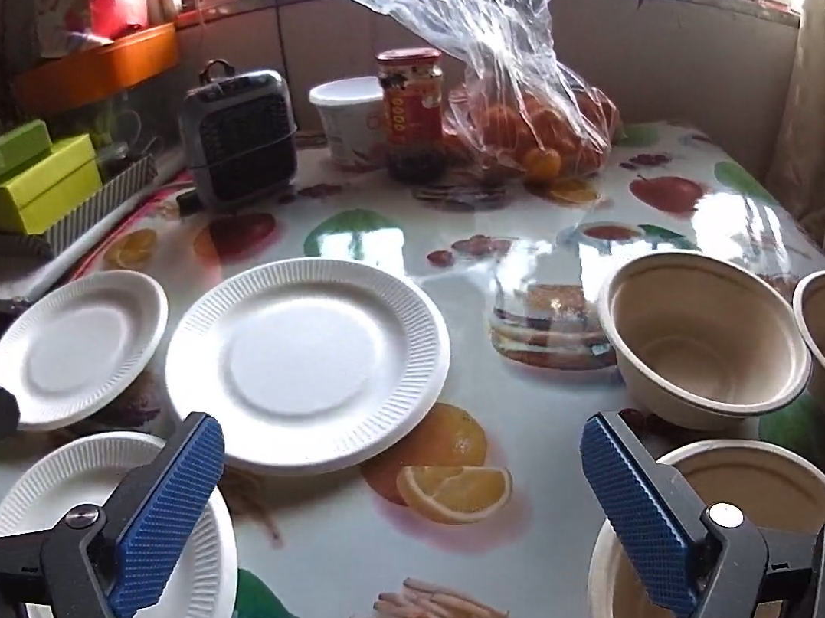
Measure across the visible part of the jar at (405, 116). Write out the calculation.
Physical span ≈ 5.4 cm
Edge pixels: (386, 118), (440, 113)
Span in pixels = sqrt((440 - 386)^2 + (118 - 113)^2) = 54 px
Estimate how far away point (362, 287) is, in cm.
32.8
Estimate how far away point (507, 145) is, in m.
0.459
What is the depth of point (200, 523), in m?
0.191
